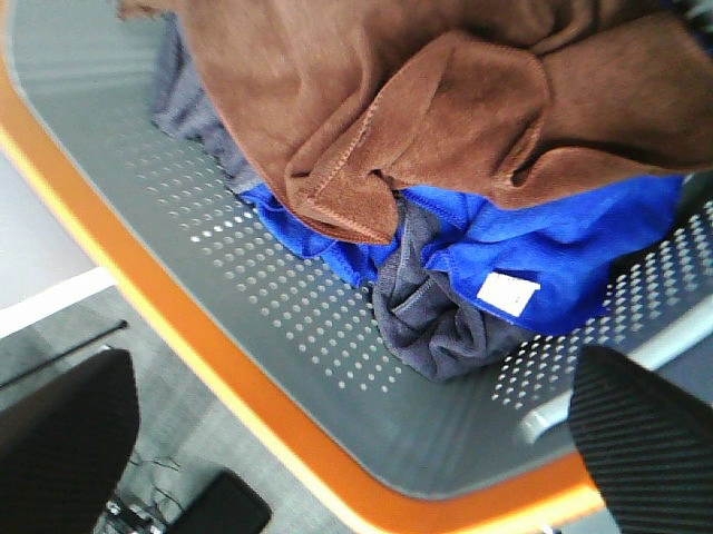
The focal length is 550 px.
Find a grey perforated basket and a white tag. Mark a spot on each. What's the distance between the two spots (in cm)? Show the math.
Grey perforated basket: pixel (280, 323), depth ≈ 32.4 cm
White tag: pixel (507, 294), depth ≈ 32.2 cm
Difference across the image ≈ 13.4 cm
Depth difference = 32.4 - 32.2 = 0.2 cm
Straight-line distance = √(difference across the image² + depth difference²) = √(13.4² + 0.2²) = 13.4 cm
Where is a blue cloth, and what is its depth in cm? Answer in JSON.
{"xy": [557, 246], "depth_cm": 30.4}
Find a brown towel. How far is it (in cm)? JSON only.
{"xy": [446, 100], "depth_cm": 28.1}
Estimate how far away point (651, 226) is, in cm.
29.8
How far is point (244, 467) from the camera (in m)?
2.01
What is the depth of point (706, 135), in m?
0.25
